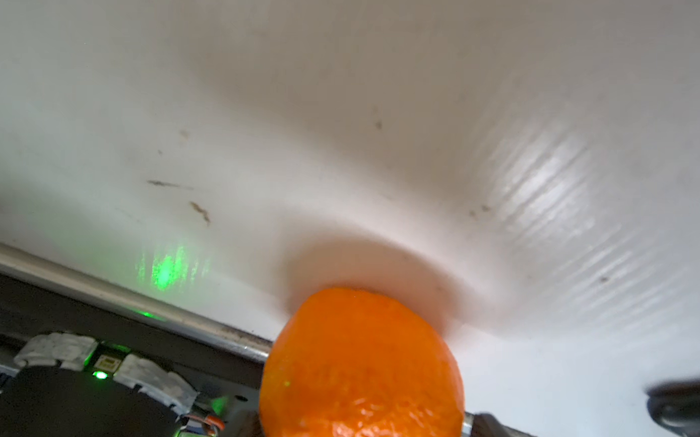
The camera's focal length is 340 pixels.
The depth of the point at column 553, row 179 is 68 mm.
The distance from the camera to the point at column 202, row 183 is 86 mm.
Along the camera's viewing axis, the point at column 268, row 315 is 122 mm out.
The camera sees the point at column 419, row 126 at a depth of 66 mm.
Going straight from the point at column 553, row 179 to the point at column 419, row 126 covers 29 mm.
